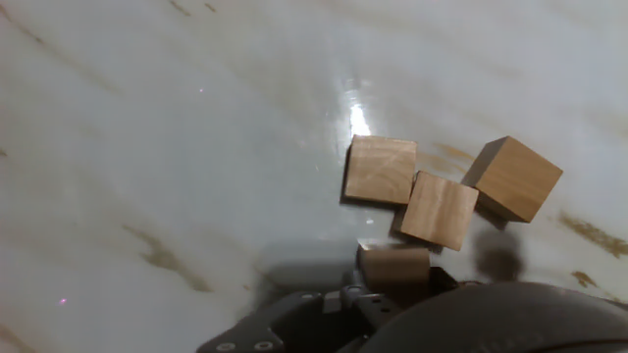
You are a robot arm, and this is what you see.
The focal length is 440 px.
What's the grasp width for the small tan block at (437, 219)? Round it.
around 0.03 m

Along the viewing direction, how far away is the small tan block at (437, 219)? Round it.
around 0.20 m

